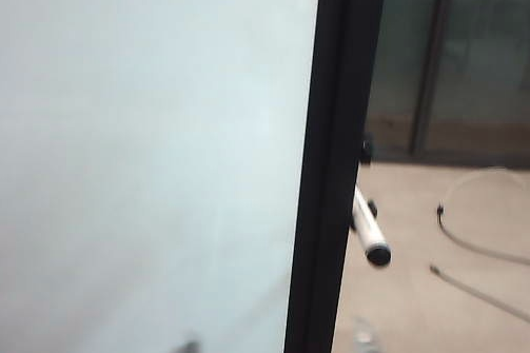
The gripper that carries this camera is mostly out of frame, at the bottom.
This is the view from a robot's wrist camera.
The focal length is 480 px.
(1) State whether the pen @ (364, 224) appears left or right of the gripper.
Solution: The answer is right.
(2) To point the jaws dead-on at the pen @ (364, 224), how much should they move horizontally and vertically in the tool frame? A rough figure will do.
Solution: The gripper should go 1 inch right and 5 inches down.
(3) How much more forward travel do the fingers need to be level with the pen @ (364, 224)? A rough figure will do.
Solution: The pen @ (364, 224) is 7 inches ahead.
